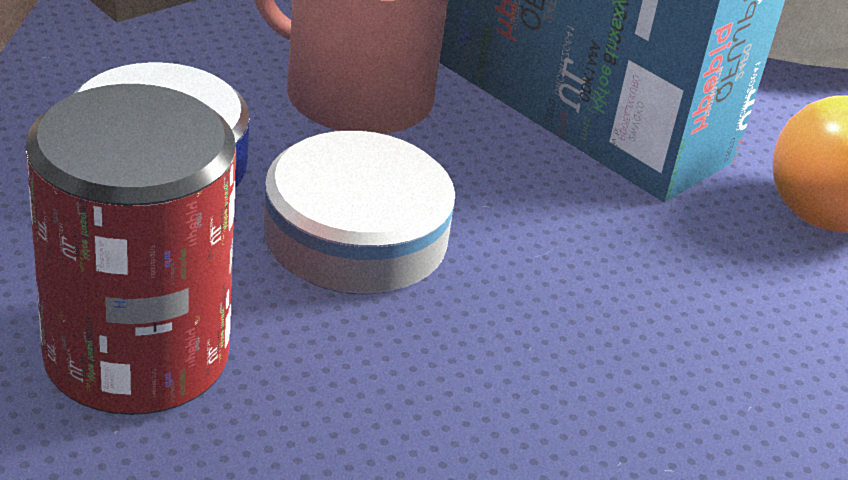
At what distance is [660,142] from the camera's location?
675 millimetres

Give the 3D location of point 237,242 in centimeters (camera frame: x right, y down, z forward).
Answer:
(-8.5, 0.1, 62.7)

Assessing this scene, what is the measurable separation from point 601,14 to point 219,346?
26.1 centimetres

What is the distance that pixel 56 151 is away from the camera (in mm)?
480

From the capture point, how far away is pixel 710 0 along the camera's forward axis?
0.622m

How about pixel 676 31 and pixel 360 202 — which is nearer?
pixel 360 202

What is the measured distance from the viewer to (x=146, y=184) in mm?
471

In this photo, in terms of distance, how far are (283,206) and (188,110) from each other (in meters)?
0.097

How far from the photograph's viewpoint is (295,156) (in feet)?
2.048

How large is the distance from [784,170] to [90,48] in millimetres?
369

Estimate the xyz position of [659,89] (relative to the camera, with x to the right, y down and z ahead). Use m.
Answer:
(0.113, -0.072, 0.663)

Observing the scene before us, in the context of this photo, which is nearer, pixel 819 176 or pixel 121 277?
pixel 121 277

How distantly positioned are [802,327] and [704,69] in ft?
0.418

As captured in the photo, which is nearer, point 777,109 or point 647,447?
point 647,447

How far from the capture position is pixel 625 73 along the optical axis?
2.214 ft

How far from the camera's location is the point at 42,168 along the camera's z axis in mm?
476

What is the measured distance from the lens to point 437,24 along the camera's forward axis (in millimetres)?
691
